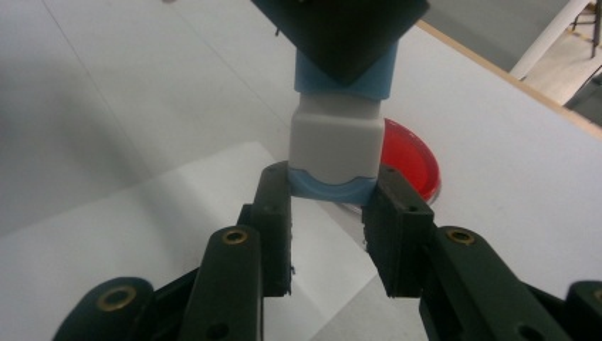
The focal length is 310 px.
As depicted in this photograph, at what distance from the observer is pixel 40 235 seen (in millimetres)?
126

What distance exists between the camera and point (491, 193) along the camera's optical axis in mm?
215

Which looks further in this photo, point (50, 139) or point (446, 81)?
point (446, 81)

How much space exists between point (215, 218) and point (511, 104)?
12.73 inches

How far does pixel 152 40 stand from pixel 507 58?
164.2 centimetres

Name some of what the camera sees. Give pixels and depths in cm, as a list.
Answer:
- small blue-and-white plastic block (334, 145): 7.2 cm

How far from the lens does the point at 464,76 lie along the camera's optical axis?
336mm

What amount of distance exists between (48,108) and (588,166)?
1.335 feet

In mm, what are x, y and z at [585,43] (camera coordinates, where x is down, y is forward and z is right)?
(-1168, 2837, 2631)

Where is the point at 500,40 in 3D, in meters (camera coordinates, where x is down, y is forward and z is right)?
(-0.591, 1.397, 0.912)

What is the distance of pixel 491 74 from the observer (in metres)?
0.355

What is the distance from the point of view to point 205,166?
0.554ft

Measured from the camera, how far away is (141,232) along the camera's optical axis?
13.7 cm

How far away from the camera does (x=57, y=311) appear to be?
0.362 feet

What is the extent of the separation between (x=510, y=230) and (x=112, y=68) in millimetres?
279

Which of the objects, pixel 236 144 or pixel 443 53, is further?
pixel 443 53

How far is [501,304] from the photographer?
4.9 cm

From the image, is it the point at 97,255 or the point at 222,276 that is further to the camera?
the point at 97,255
